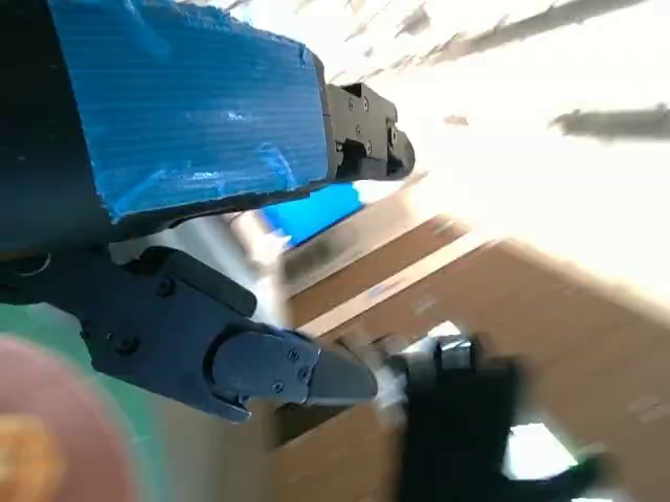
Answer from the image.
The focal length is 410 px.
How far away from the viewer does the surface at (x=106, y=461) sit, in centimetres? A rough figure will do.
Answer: 29 centimetres
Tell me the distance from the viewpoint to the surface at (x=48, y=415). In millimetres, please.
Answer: 282 millimetres
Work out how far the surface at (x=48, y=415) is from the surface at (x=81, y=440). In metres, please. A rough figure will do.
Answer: 0.03 metres
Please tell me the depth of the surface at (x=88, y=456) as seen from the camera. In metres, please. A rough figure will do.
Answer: 0.29 metres
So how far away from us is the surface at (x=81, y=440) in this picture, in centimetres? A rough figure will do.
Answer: 29 centimetres
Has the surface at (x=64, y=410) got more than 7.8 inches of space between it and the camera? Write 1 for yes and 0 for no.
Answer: 1
